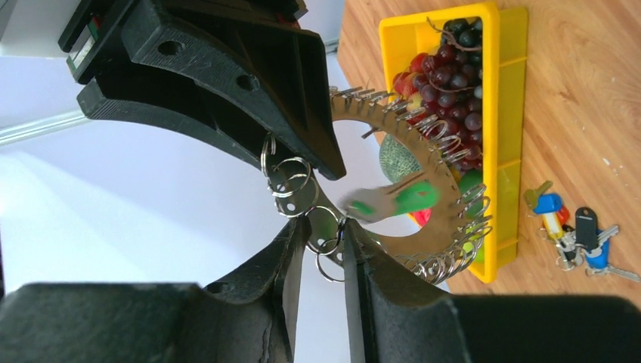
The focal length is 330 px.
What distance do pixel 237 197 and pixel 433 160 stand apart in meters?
0.68

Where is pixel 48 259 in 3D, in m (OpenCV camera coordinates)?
(-0.635, 0.170, 0.739)

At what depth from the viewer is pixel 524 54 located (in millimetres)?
354

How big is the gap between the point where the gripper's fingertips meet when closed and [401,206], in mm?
62

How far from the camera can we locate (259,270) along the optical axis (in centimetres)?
8.6

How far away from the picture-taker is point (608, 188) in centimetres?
32.2

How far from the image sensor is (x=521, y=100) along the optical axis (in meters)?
0.38

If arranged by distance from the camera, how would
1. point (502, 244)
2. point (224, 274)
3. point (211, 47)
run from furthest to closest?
point (224, 274) → point (502, 244) → point (211, 47)

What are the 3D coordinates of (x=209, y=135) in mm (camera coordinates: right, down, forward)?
(-58, -24, 161)

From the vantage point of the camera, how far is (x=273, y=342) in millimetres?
72

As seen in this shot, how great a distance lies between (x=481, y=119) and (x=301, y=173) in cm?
29.0

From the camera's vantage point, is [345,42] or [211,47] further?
[345,42]

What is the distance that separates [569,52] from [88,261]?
3.098 ft

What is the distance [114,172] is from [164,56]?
33.38 inches

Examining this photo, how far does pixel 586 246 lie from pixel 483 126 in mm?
173

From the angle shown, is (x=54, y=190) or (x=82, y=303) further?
(x=54, y=190)

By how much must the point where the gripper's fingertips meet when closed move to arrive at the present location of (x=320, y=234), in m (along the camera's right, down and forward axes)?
(-0.002, 0.006, 0.007)

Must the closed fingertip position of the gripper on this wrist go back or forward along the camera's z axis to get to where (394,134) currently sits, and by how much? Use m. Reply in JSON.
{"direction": "forward", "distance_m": 0.050}

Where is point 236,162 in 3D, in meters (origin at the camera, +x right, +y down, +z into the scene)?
(-0.230, -0.056, 0.841)

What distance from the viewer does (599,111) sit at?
0.31 metres

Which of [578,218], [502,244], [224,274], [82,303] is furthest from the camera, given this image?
[224,274]

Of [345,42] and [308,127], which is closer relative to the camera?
[308,127]

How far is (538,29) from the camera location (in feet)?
1.10

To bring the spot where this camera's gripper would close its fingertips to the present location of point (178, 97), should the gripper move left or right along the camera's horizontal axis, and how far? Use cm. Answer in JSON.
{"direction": "left", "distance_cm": 6.5}

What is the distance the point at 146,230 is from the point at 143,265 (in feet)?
0.27

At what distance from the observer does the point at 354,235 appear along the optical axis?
12.1cm

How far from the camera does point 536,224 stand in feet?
1.40
